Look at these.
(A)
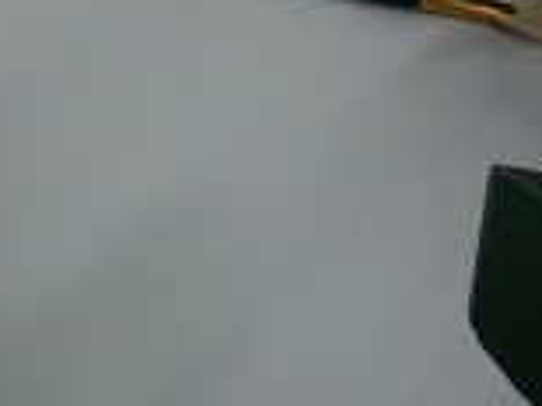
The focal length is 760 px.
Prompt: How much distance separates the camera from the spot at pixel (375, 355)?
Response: Around 21.3 cm

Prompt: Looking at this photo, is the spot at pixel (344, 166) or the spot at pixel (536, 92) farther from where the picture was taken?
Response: The spot at pixel (536, 92)

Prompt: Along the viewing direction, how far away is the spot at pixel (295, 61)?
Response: Around 25.9 cm

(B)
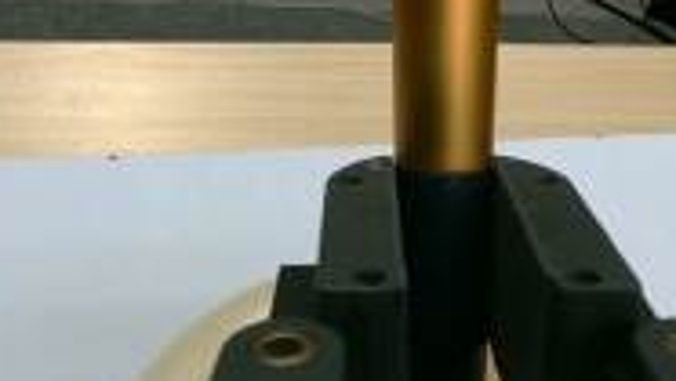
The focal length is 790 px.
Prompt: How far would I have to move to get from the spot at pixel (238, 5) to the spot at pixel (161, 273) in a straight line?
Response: Around 142.8 cm

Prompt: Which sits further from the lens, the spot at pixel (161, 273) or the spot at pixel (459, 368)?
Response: The spot at pixel (161, 273)

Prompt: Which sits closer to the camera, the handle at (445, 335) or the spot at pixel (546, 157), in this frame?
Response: The handle at (445, 335)

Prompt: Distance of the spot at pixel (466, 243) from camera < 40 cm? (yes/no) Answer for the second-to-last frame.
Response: Yes

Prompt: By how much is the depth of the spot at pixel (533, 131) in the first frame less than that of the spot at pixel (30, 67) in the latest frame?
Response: 7.7 cm

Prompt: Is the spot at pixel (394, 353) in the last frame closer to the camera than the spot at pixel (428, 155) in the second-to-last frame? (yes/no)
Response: Yes

